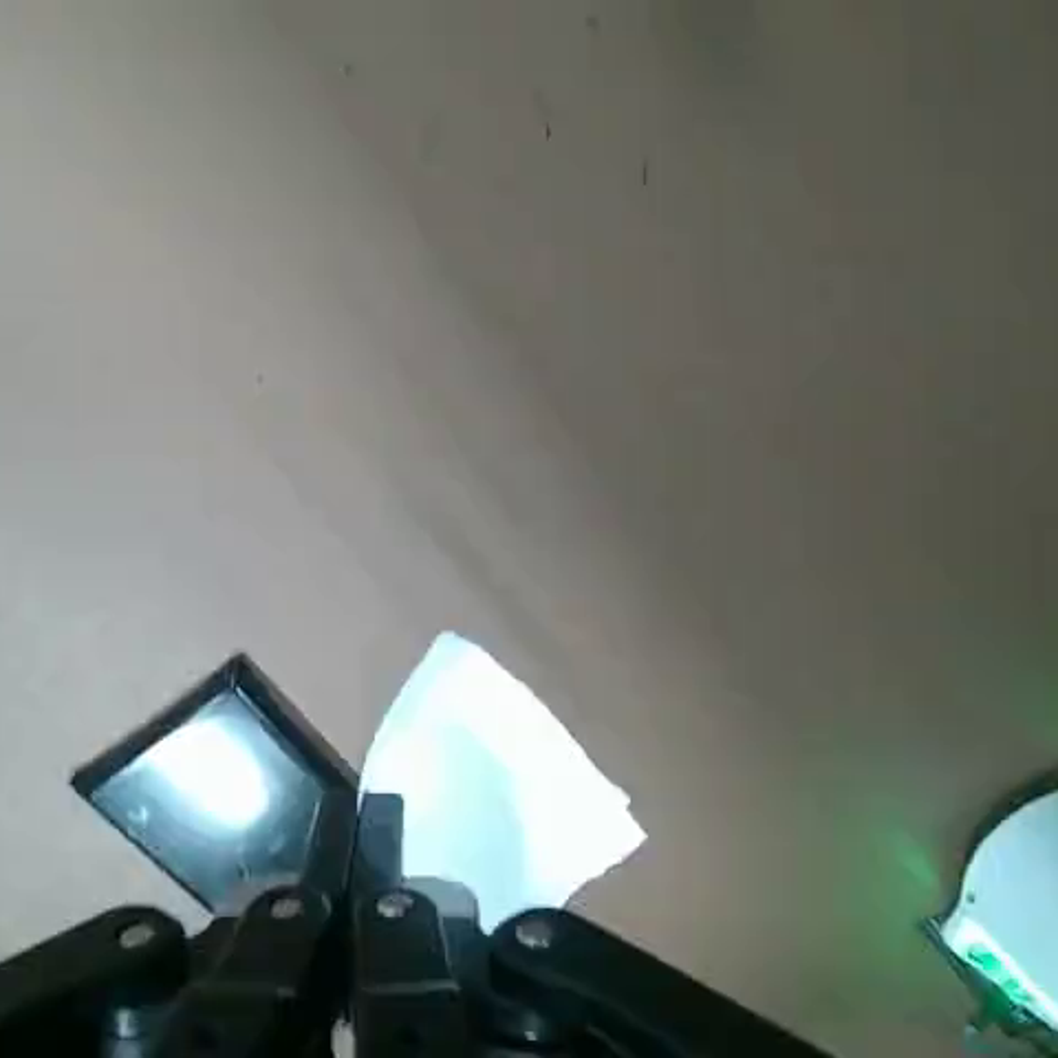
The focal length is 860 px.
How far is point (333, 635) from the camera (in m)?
0.503
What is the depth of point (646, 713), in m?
0.542
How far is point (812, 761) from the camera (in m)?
0.568
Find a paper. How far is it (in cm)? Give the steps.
Location: (514, 816)
Edges: (394, 700), (569, 895)
Apparent size = √((569 - 394)² + (895 - 700)²) = 262 px
Physical size ≈ 5.5 cm
Depth = focal length × physical size / apparent size = 860 × 5.5 / 262 = 18.1 cm
